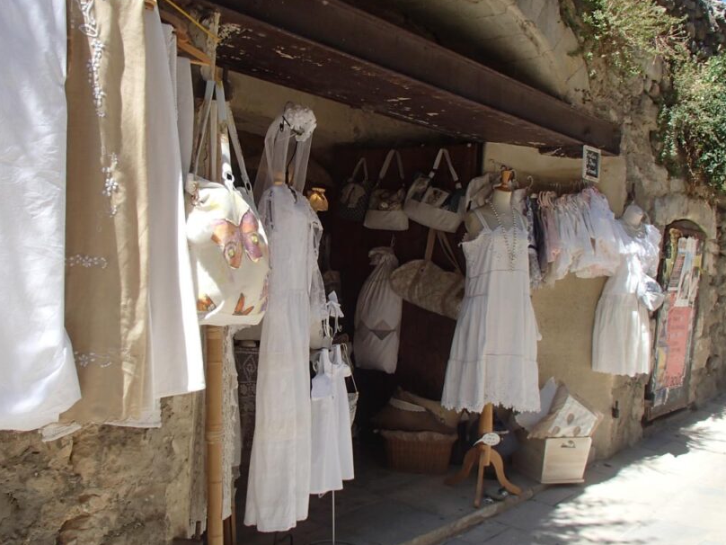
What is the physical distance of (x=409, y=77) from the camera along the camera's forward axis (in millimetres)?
3011

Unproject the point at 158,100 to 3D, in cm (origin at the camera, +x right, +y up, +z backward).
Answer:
(-54, 45, -170)

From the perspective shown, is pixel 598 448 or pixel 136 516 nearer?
pixel 136 516

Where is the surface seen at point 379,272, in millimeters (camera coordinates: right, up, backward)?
(120, -3, -4805)

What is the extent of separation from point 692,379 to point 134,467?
6.07m

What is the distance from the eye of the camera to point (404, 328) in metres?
5.06

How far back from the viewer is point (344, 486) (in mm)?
4278

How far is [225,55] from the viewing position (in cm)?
272

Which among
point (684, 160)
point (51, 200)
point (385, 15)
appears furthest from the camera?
point (684, 160)

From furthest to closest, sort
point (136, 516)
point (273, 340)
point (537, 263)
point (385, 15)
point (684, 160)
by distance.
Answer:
1. point (684, 160)
2. point (537, 263)
3. point (385, 15)
4. point (273, 340)
5. point (136, 516)

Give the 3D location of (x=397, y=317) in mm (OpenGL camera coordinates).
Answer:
(252, -326, -4796)

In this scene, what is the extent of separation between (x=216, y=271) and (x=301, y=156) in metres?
1.20

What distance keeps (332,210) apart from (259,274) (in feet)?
10.6

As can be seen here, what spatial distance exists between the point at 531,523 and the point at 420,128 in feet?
9.20

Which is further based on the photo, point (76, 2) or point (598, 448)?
point (598, 448)

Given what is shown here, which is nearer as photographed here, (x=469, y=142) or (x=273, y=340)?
(x=273, y=340)

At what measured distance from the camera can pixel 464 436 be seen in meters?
5.05

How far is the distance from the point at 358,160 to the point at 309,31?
2.54m

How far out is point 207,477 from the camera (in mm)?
2338

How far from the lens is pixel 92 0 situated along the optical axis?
151cm

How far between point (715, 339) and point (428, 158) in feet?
13.8

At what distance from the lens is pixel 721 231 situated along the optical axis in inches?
268

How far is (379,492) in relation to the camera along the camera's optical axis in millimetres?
4196
